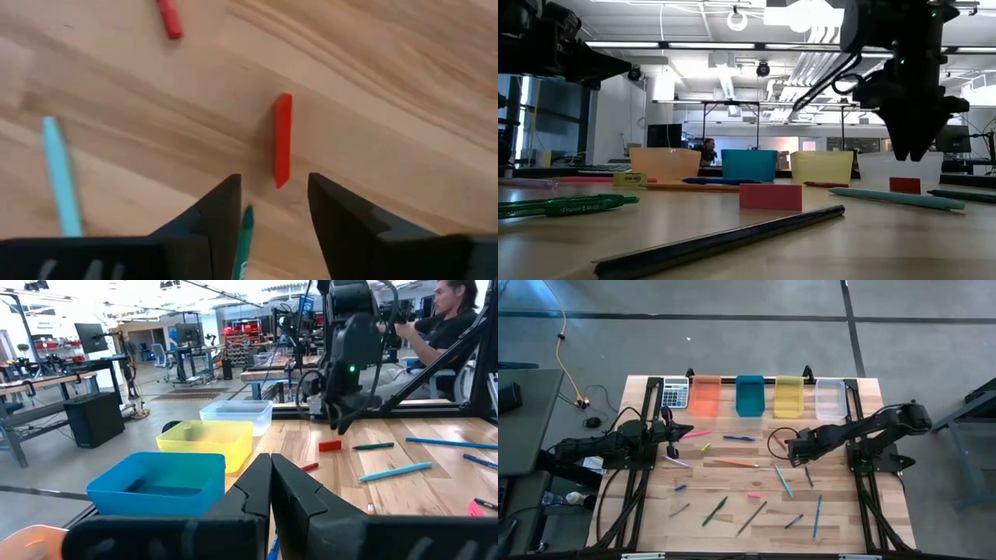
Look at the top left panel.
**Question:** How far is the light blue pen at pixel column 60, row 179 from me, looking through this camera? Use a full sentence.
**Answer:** Relative to the camera, the light blue pen at pixel column 60, row 179 sits at a depth of 14.7 centimetres.

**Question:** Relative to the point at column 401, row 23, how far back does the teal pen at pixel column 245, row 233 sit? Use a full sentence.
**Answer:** With the point at column 401, row 23 set to zero depth, the teal pen at pixel column 245, row 233 sits at 2.4 centimetres.

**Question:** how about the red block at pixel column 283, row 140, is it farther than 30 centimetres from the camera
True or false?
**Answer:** False.

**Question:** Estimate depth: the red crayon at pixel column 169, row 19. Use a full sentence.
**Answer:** The distance between the lens and the red crayon at pixel column 169, row 19 is 13.0 centimetres.

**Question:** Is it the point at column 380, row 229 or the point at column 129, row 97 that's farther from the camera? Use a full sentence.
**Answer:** Of the point at column 380, row 229 and the point at column 129, row 97, the one sitting further away is the point at column 129, row 97.

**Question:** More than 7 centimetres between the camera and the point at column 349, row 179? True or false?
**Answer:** True.

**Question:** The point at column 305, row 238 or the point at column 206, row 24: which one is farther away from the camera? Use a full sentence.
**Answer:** As for the point at column 305, row 238 and the point at column 206, row 24, the farther away is the point at column 305, row 238.

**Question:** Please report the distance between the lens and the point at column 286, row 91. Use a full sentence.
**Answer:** The estimated depth of the point at column 286, row 91 from the camera is 14.1 centimetres.

